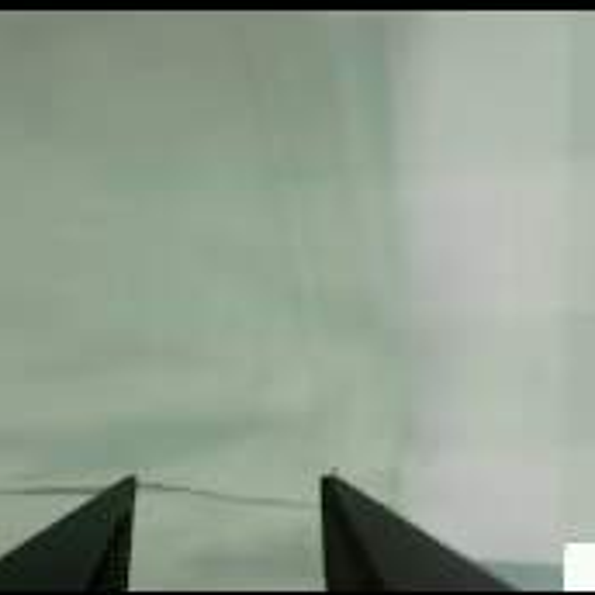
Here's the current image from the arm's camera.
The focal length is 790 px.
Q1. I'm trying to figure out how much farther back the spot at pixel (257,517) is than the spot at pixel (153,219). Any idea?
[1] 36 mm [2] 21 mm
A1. 1

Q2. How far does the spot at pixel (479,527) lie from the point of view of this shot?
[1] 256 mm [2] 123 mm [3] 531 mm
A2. 1

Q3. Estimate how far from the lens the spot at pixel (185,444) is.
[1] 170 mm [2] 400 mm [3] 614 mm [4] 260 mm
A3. 4

